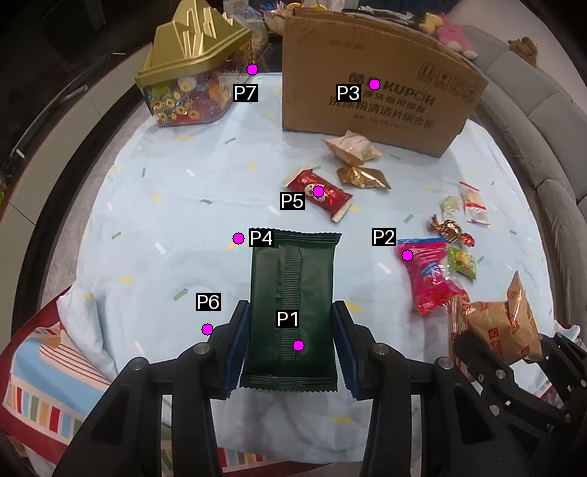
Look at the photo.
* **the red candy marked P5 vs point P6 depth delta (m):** 0.035
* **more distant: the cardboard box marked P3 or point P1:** cardboard box marked P3
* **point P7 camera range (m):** 0.343
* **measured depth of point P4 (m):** 0.196
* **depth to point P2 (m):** 0.183
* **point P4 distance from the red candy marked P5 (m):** 0.083
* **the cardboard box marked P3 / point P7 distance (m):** 0.301
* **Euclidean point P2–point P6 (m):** 0.183
